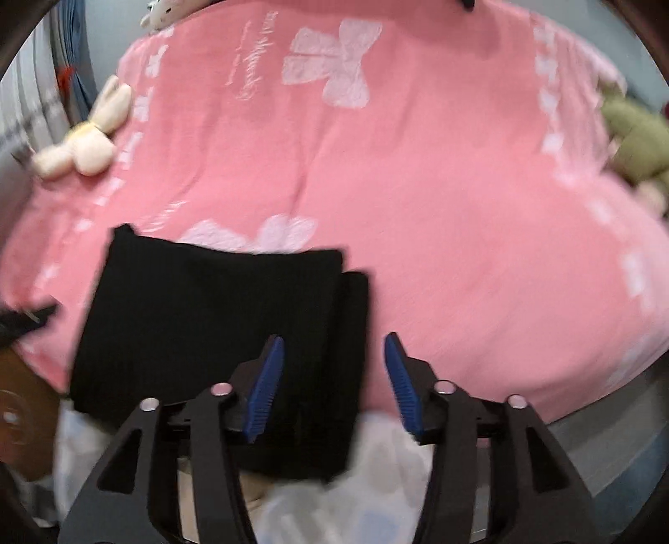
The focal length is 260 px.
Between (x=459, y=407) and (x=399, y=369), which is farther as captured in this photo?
(x=399, y=369)

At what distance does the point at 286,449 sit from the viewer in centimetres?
13.9

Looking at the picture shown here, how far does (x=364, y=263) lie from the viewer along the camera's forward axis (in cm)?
26.6

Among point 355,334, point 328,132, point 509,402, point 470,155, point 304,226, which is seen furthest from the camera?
point 328,132

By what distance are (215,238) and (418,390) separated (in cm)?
31.7

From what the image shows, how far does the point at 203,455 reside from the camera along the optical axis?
0.150 feet

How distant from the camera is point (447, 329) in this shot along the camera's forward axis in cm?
20.1

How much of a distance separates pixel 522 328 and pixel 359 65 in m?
0.60

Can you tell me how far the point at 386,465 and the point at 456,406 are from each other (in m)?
0.11

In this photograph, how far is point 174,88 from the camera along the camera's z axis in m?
0.46

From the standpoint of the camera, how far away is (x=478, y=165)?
37.7cm

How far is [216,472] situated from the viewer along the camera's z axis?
0.136 feet

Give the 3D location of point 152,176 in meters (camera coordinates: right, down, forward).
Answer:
(-0.424, -0.228, 0.468)

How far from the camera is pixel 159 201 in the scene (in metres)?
0.40

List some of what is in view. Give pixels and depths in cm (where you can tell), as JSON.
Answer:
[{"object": "pants", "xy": [218, 335]}, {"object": "cream plush rabbit", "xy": [84, 138]}, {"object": "bed", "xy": [460, 209], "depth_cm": 29.8}, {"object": "olive plush toy", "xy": [636, 138]}]

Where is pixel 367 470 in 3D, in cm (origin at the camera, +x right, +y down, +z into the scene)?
(2.4, 13.2, 13.4)

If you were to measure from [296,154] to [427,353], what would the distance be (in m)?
0.43

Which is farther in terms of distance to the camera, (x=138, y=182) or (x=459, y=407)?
(x=138, y=182)
